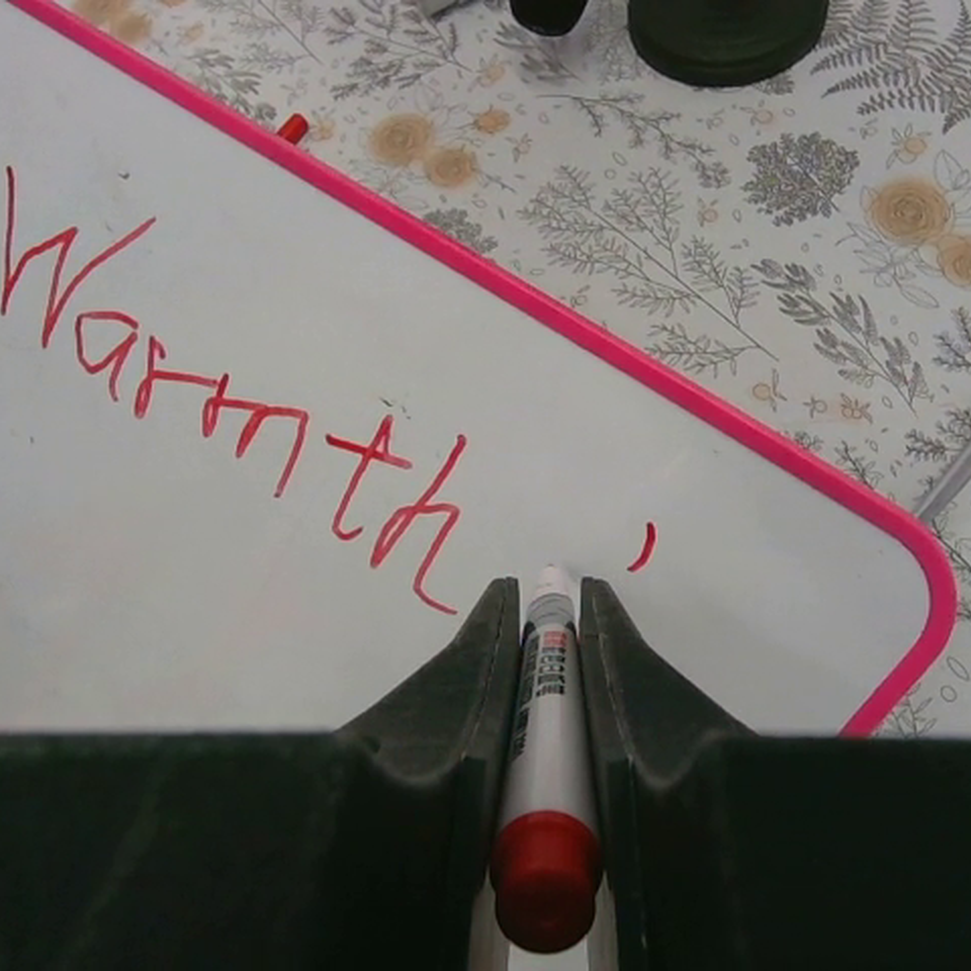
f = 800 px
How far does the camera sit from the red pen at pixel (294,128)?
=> 18.8 in
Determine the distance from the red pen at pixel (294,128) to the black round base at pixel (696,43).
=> 9.6 in
